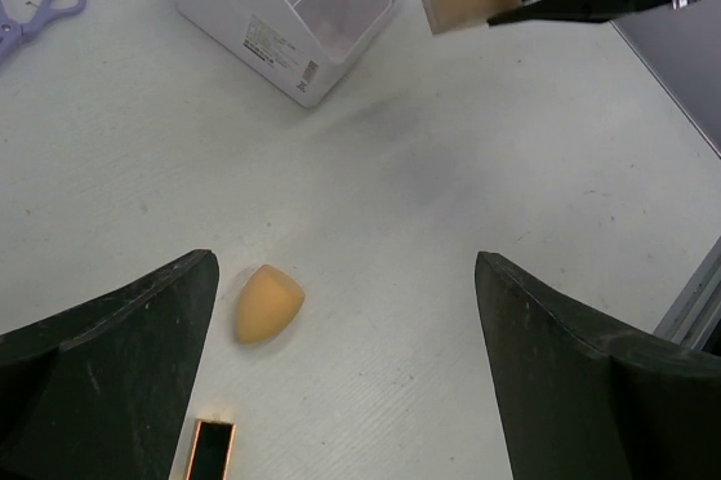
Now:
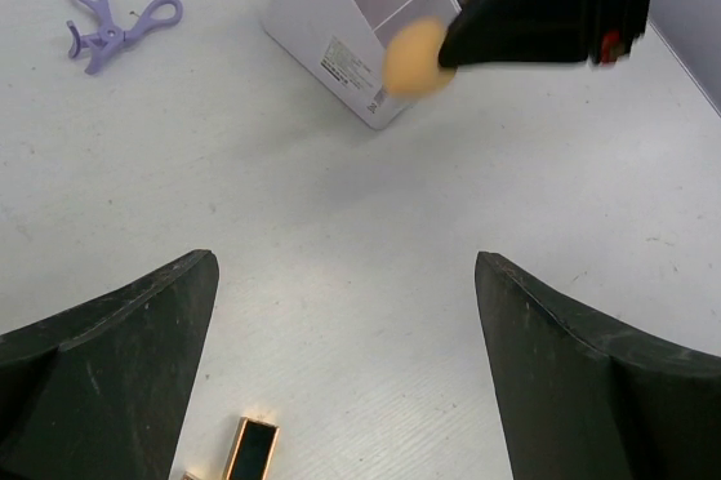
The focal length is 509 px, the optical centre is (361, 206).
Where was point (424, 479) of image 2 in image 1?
[388, 452]
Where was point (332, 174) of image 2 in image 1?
[266, 159]
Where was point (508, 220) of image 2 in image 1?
[450, 187]
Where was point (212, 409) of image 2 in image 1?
hidden
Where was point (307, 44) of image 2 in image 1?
[226, 25]
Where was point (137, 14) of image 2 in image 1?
[35, 5]
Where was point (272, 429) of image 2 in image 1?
[228, 426]
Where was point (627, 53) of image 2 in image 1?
moved
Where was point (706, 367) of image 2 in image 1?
on the gripper
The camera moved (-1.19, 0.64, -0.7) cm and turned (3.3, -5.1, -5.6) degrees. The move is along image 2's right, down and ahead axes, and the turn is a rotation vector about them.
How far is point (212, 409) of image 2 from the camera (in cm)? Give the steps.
In image 1: hidden, so can't triangulate
Depth ≈ 32.7 cm
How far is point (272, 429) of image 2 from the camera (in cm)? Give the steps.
In image 1: (228, 426)
Lens distortion: small
With the camera's turn undone = (228, 426) rotated by (-3.3, 5.1, 5.6) degrees = (250, 445)
Disparity in x = 250 − 272 = -22 px
Pixels from centre = 250 − 361 = -111 px
Depth = (focal length × move right − pixels from centre × move ahead) / disparity = (509 × (-1.19) − (-111) × (-0.7)) / (-22) = (-605.71 − 77.7) / (-22) = -683.41 / (-22) = 31.1 cm
